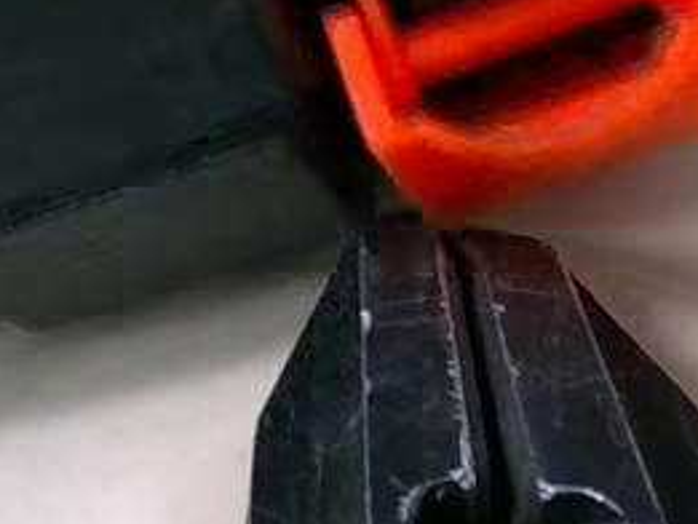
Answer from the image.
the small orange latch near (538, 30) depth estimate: 78 mm
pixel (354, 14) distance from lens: 75 mm
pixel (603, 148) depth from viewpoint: 76 mm
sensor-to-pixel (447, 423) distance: 73 mm
